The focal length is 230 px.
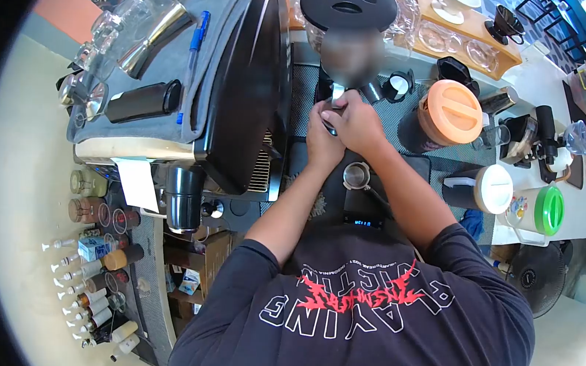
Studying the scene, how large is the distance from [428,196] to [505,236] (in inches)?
24.68

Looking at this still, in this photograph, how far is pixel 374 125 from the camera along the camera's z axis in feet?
1.365

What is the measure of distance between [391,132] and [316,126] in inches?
11.36

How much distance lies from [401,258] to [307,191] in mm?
241

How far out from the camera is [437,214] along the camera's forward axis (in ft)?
1.185

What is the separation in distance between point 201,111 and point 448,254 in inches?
15.72

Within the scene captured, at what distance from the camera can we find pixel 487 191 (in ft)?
1.306

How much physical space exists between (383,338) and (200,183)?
0.263 meters

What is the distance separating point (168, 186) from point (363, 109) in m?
0.373

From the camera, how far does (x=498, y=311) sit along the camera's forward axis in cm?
14.2

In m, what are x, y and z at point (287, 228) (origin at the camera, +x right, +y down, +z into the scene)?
(-0.012, 0.089, 0.442)

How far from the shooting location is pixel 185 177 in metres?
0.242

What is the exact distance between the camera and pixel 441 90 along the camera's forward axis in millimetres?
383

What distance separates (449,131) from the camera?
0.393m

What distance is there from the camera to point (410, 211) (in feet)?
1.256

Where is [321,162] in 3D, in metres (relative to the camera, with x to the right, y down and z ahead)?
(0.062, -0.046, 0.498)

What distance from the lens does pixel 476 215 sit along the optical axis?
0.566m

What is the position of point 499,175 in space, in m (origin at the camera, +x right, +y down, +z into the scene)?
(0.511, -0.023, 0.389)
